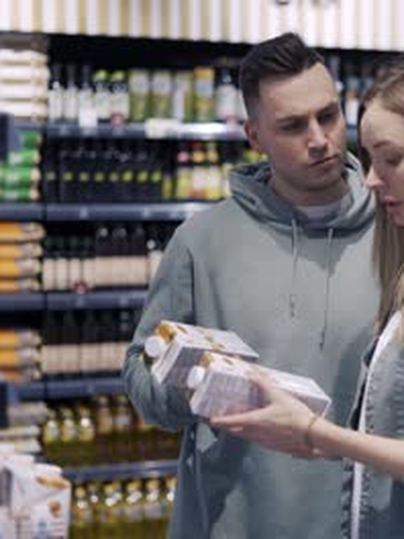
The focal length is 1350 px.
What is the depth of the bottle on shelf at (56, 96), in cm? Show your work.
Edge pixels: (56, 63), (55, 122)
Real size ≈ 26.2 cm
Size in the image = sqrt((56 - 55)^2 + (122 - 63)^2) = 59 px
Distance from the camera = focal length * real size / size in the image = 1350 * 26.2 / 59 = 599.5 cm
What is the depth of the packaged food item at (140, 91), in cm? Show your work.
Edge pixels: (138, 69), (138, 121)
Real size ≈ 24.0 cm
Size in the image = 121 - 69 = 52 px
Distance from the camera = focal length * real size / size in the image = 1350 * 24.0 / 52 = 623.1 cm
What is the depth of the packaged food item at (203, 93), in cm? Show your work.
Edge pixels: (204, 66), (205, 121)
Real size ≈ 25.4 cm
Size in the image = sqrt((205 - 204)^2 + (121 - 66)^2) = 55 px
Distance from the camera = focal length * real size / size in the image = 1350 * 25.4 / 55 = 623.5 cm
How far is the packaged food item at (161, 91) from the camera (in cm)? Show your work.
Edge pixels: (162, 70), (160, 118)
Real size ≈ 22.1 cm
Size in the image = sqrt((162 - 160)^2 + (118 - 70)^2) = 48 px
Distance from the camera = focal length * real size / size in the image = 1350 * 22.1 / 48 = 621.6 cm
